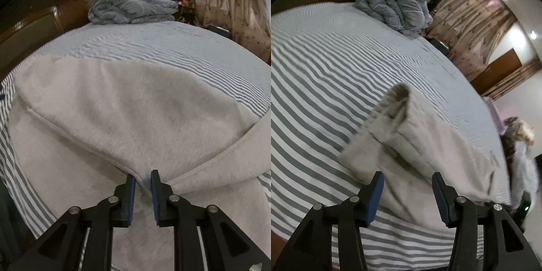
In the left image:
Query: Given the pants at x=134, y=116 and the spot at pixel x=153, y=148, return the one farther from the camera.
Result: the pants at x=134, y=116
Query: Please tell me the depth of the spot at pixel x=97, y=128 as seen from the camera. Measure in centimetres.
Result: 16.3 centimetres
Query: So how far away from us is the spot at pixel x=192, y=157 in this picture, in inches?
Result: 5.8 inches
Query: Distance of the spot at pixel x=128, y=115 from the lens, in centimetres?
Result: 17.7 centimetres
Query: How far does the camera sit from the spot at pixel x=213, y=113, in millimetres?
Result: 182 millimetres
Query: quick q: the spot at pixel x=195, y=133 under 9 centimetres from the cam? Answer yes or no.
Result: no
